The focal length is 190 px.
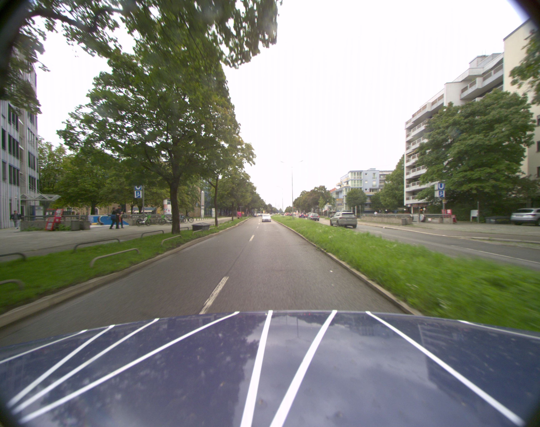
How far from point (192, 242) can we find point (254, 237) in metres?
4.19

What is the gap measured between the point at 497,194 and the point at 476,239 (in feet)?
51.3

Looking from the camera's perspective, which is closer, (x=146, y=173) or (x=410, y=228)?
(x=146, y=173)

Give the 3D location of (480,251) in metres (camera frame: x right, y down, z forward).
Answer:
(8.21, 1.40, 7.43)

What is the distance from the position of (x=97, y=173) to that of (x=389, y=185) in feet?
208

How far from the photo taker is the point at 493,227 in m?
14.9

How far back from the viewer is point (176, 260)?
7.29 metres

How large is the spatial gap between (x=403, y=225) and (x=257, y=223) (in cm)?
1912

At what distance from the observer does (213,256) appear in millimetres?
7628

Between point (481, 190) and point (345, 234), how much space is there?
23927 millimetres

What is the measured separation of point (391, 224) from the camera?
20412 millimetres

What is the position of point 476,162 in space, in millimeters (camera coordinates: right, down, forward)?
(22560, -5790, 20845)

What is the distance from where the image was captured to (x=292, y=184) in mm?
32750

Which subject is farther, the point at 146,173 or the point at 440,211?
the point at 440,211

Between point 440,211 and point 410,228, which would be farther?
point 440,211

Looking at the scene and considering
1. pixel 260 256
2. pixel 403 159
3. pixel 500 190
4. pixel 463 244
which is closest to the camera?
pixel 260 256

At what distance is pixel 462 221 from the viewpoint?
2008 centimetres

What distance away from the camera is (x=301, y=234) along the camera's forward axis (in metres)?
12.1

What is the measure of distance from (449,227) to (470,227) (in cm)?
134

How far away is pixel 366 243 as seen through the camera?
7466 millimetres

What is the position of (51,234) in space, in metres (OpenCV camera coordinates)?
(-14.46, 1.24, 12.48)

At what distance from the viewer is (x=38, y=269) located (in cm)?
530

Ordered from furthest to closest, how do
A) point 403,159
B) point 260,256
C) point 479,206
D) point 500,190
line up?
point 403,159 → point 479,206 → point 500,190 → point 260,256
